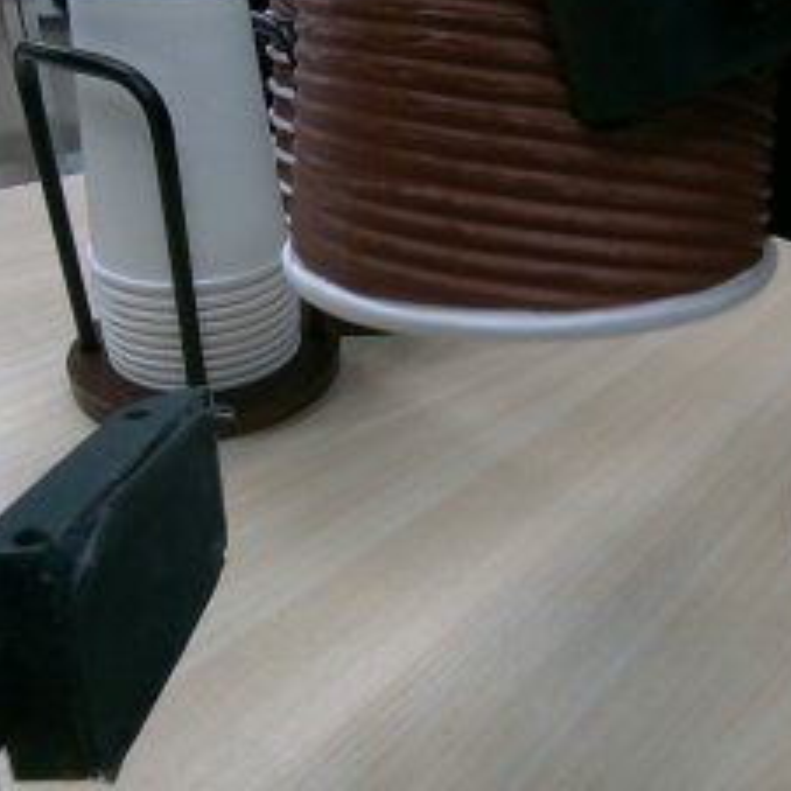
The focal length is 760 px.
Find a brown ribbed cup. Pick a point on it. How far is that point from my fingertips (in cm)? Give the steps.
Where the fingertips would meet: at (519, 422), depth ≈ 11.4 cm
Brown ribbed cup: at (477, 204), depth ≈ 10.6 cm
Forward = object depth − fingertip depth = 10.6 − 11.4 = -0.8 cm
Right of the fingertips ≈ -0.6 cm
Down from the fingertips ≈ -3.1 cm
Total distance = √(forward² + right² + down²) = √((-0.8)² + (-0.6)² + (-3.1)²) = 3.3 cm
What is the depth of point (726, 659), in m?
0.208
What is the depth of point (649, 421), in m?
0.303
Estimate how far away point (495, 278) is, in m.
0.108
